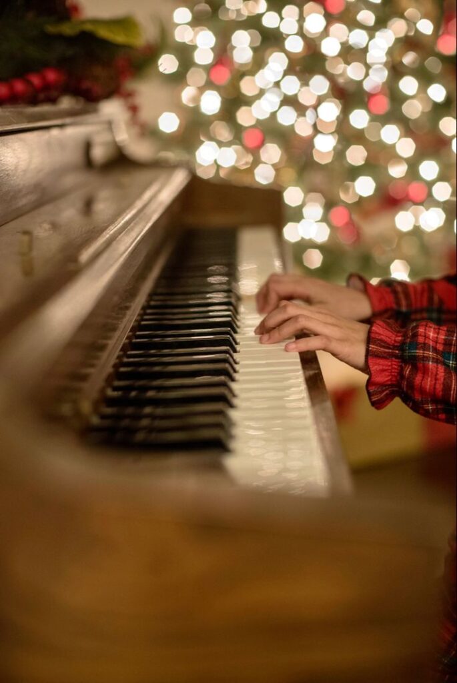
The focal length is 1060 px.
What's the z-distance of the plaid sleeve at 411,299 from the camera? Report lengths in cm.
115.5 centimetres.
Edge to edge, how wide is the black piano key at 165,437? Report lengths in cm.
Probably around 1.1 centimetres.
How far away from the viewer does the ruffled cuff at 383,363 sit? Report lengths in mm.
About 936 millimetres.
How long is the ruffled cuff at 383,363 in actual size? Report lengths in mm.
Best guess, 78 millimetres.
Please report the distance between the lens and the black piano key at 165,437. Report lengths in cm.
Looks like 76.4 centimetres.
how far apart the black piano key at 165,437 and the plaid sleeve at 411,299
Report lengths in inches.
That's roughly 18.7 inches.
